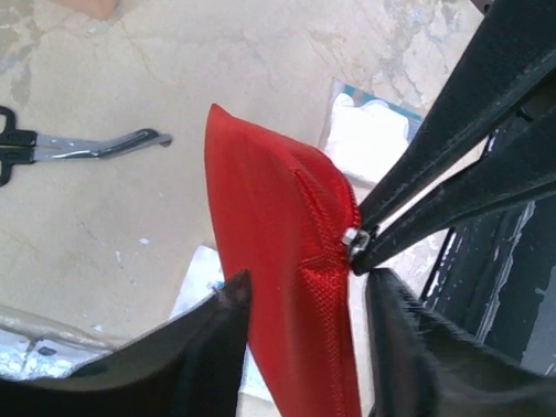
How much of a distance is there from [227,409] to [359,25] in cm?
42.3

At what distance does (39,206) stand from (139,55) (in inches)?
5.70

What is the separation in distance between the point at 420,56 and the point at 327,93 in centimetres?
11.0

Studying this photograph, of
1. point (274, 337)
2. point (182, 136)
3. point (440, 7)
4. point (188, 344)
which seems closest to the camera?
point (188, 344)

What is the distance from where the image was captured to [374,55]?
0.450 metres

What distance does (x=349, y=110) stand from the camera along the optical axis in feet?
1.408

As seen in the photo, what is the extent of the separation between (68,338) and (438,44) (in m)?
0.420

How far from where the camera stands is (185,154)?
40.5 centimetres

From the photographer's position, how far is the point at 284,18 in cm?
44.0

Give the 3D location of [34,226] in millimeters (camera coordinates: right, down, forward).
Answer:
(-179, 13, 379)

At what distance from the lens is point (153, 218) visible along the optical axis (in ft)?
1.289

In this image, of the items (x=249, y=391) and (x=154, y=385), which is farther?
(x=249, y=391)

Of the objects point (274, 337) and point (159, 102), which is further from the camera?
point (159, 102)

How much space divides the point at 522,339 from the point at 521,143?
1.283 feet

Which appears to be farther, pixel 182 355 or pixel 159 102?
pixel 159 102

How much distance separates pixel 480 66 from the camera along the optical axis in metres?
0.099

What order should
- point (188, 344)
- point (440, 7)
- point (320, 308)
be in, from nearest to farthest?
point (188, 344), point (320, 308), point (440, 7)

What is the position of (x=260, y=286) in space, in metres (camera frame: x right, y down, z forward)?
(-0.005, 0.025, 0.154)

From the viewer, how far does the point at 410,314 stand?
10.4 cm

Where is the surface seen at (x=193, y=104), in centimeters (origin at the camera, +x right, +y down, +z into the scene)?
(-7.0, -8.8, 41.3)

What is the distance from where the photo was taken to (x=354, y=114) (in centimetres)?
42.9

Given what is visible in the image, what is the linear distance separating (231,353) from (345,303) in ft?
0.119

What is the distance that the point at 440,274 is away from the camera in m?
0.422
